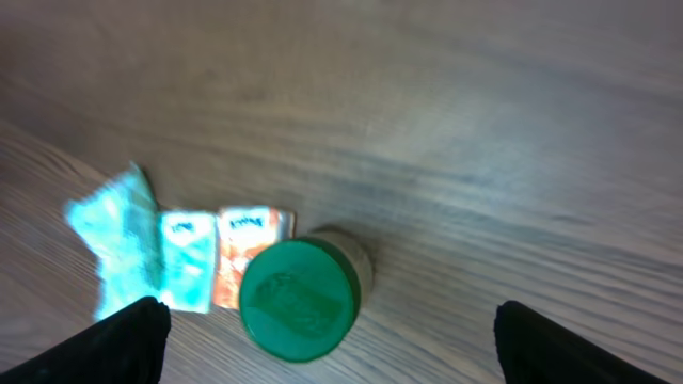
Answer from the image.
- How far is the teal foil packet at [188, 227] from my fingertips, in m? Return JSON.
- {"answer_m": 0.205}
